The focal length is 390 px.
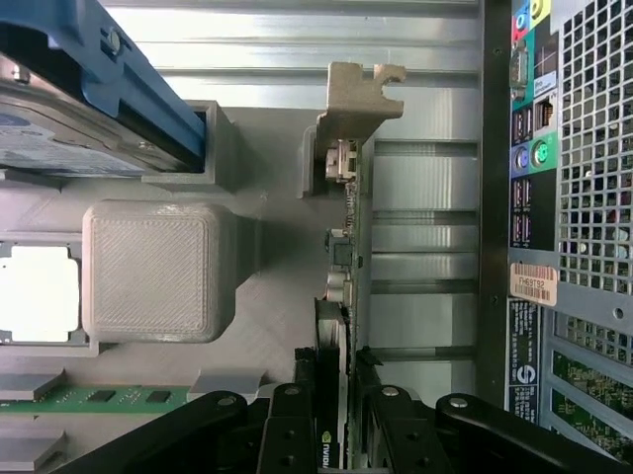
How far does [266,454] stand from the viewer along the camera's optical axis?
0.246ft

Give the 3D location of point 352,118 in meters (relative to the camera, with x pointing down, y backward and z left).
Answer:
(-0.037, -0.118, -0.011)

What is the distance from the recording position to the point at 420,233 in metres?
0.224

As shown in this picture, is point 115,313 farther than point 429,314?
No

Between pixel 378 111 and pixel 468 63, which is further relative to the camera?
pixel 468 63

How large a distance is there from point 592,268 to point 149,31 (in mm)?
248

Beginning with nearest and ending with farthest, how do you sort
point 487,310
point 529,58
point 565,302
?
point 565,302 < point 529,58 < point 487,310

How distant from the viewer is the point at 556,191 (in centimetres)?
16.9

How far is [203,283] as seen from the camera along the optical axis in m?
0.076

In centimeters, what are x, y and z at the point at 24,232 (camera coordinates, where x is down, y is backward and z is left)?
(-0.5, -20.4, 15.4)

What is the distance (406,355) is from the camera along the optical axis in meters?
0.226

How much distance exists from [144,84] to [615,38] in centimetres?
16.1

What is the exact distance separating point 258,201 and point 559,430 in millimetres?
197

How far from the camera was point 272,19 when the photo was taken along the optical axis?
0.716ft

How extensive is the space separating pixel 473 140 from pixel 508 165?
0.026 metres

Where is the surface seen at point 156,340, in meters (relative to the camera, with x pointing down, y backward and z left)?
(0.020, -0.077, 0.031)

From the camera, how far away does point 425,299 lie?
22.5 centimetres

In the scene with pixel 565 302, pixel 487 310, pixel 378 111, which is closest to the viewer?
pixel 378 111

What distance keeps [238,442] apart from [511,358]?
17.2cm

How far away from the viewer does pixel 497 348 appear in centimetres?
21.2

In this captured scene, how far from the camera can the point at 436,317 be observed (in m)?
0.225

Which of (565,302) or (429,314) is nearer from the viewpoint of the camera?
(565,302)

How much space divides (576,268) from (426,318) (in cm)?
8.7
